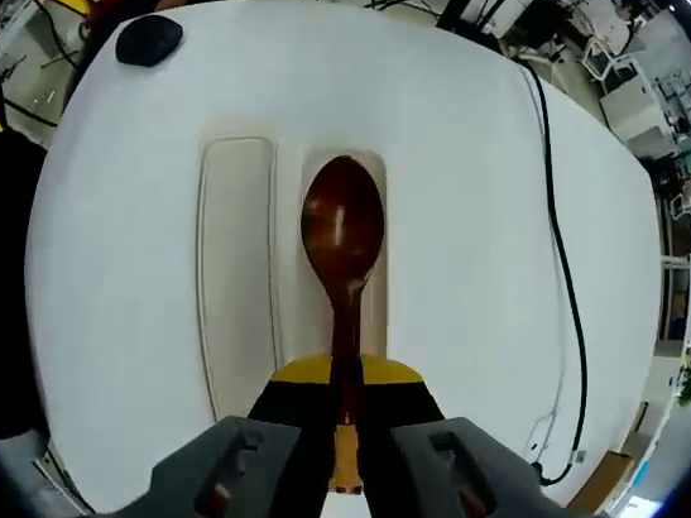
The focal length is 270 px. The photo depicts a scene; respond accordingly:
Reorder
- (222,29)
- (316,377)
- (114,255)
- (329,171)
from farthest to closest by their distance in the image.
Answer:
(222,29) > (114,255) > (329,171) > (316,377)

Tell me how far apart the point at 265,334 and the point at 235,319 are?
22 mm

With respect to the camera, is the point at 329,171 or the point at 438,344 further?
the point at 438,344

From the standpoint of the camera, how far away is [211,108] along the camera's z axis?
16.7cm

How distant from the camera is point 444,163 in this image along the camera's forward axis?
194 mm

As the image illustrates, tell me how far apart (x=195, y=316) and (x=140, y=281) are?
0.167 feet

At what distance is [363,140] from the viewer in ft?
0.604

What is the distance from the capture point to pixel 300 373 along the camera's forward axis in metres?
0.090

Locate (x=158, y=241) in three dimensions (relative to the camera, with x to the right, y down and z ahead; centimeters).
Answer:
(-13.1, -0.9, 15.4)

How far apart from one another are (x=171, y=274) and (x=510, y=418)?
12.49 inches

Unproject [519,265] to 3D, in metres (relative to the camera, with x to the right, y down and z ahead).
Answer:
(0.153, 0.009, 0.200)

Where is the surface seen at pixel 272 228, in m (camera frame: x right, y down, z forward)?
(-0.047, -0.020, 0.168)

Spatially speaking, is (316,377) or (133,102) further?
(133,102)

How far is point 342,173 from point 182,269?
0.124m

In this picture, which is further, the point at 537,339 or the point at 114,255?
the point at 537,339

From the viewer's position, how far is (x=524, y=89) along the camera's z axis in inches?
9.02

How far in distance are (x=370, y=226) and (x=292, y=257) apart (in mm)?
65

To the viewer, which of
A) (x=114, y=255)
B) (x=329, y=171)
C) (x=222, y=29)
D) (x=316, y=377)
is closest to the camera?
(x=316, y=377)

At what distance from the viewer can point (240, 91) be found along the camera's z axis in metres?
0.172

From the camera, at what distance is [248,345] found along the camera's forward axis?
16.0 cm

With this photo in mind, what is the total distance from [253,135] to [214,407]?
0.198 metres

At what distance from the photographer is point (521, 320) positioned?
7.71 inches

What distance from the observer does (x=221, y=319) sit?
15.8cm
